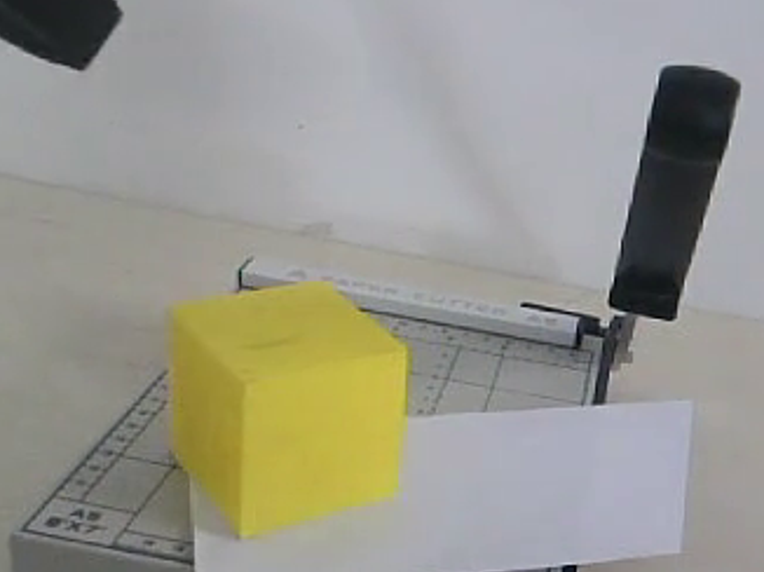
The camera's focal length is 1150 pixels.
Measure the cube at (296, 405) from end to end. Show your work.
True size ≈ 8.5 cm
Edges: (171, 424), (405, 390)
Size in pixels = √((405 − 171)² + (424 − 390)²) = 236 px
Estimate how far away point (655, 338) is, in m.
0.643
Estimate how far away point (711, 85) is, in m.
0.235
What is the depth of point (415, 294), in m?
0.552
